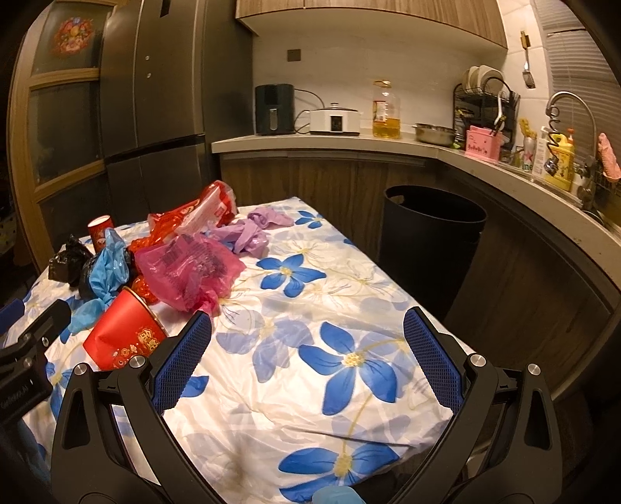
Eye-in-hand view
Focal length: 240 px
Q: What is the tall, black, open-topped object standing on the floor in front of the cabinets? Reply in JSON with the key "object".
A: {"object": "trash bin"}
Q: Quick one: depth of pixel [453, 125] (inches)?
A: 47.1 inches
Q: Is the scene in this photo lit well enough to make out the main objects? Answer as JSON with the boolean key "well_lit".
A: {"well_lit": true}
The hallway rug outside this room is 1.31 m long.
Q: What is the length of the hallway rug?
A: 1.31 m
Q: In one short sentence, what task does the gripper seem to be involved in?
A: It seems to be clearing plastic bags and paper cups off a table.
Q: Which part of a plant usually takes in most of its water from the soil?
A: The roots
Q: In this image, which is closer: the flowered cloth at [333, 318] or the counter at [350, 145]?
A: The flowered cloth
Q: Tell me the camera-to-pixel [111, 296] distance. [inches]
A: 9.0 inches
